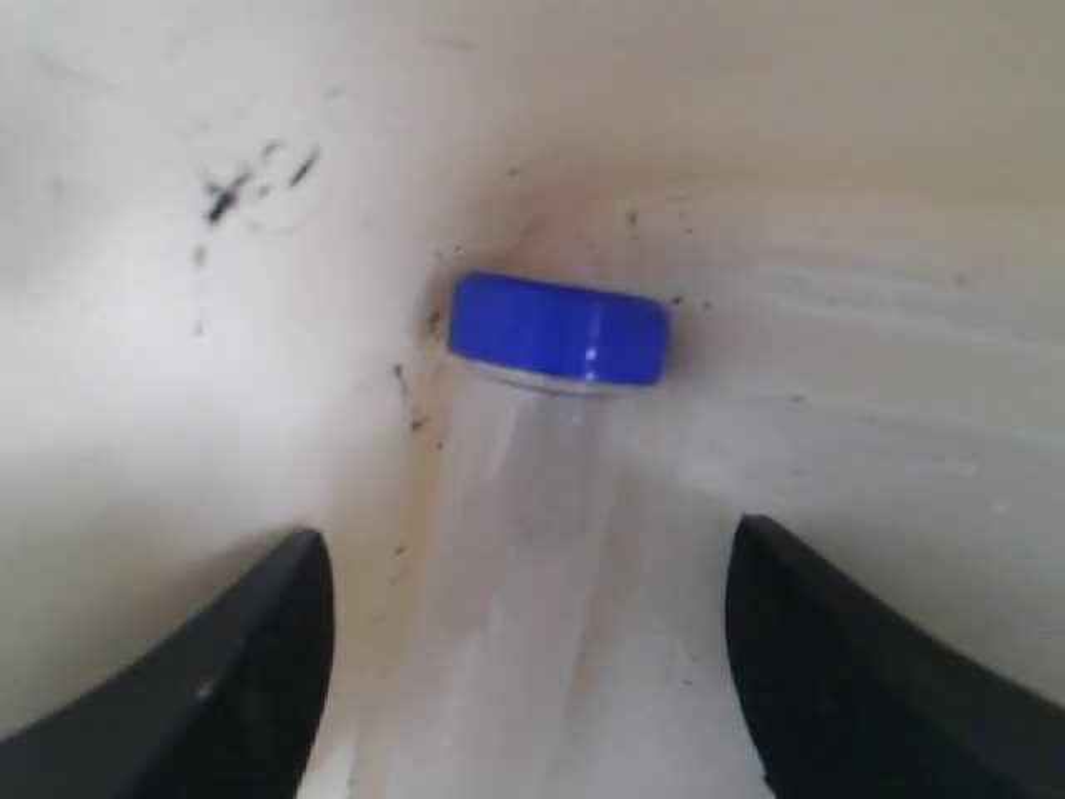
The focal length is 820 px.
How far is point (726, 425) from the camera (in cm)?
11.5
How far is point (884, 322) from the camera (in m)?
0.105
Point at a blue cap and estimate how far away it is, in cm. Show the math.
Location: (516, 323)
Edge pixels: (451, 314), (666, 347)
Apparent span = √((666 - 451)² + (347 - 314)²) = 218 px
Physical span ≈ 2.9 cm
Depth = focal length × physical span / apparent span = 820 × 2.9 / 218 = 10.9 cm
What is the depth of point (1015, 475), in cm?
9.9
